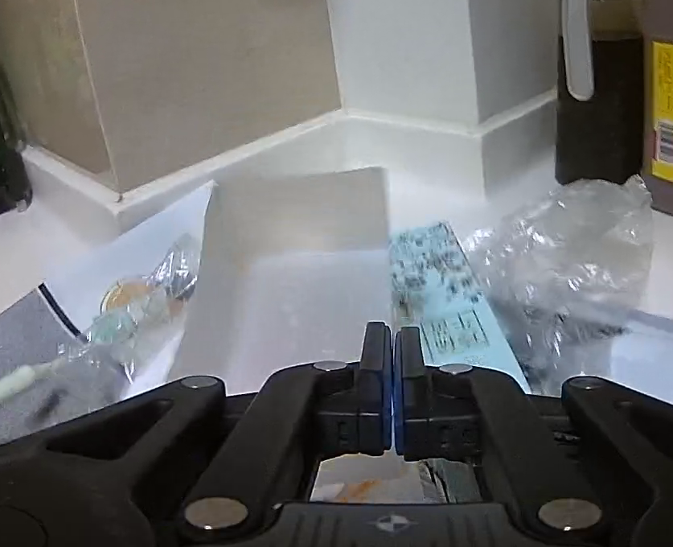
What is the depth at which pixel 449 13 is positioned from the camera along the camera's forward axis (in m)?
0.41

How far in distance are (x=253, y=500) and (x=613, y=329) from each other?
0.23 m

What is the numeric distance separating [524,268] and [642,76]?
215 mm

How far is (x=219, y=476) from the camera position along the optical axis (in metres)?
0.07

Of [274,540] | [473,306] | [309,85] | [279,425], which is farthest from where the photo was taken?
[309,85]

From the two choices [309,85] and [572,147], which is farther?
[309,85]

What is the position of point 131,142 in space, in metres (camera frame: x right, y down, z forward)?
(-0.152, -0.092, 0.418)

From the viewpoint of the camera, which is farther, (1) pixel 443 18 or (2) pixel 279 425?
(1) pixel 443 18

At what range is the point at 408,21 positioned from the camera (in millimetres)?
443

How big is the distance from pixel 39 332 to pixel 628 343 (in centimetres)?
33.9

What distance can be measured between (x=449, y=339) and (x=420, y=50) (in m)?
0.29

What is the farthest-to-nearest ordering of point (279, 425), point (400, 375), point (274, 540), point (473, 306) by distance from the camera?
1. point (473, 306)
2. point (400, 375)
3. point (279, 425)
4. point (274, 540)

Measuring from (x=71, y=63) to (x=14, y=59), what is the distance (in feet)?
0.68

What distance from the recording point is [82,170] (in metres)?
0.48

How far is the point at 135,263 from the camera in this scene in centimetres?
40.3

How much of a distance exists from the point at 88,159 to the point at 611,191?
384 mm

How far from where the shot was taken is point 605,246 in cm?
27.9

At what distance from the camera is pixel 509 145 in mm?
463

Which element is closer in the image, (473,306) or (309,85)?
(473,306)

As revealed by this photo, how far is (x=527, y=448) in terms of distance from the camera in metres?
0.07

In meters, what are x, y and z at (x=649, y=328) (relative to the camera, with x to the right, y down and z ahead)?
(0.148, 0.030, 0.260)

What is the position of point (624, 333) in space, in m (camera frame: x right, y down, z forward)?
(0.129, 0.030, 0.251)

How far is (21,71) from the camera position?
532 millimetres
